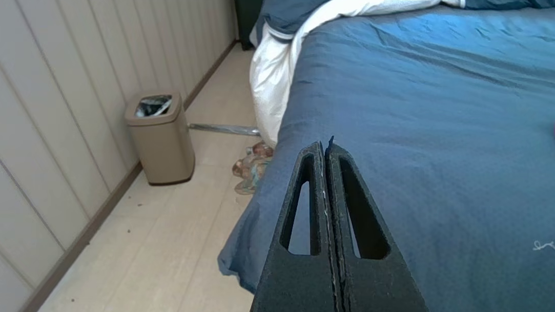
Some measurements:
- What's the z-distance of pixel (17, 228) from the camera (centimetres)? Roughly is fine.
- 83 cm.
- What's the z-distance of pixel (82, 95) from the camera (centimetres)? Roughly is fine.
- 99 cm.
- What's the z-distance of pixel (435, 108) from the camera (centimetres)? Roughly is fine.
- 51 cm.
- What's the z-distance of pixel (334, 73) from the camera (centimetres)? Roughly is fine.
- 63 cm.
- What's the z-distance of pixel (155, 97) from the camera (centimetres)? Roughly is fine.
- 119 cm.
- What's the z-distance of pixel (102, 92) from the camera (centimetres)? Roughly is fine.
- 107 cm.
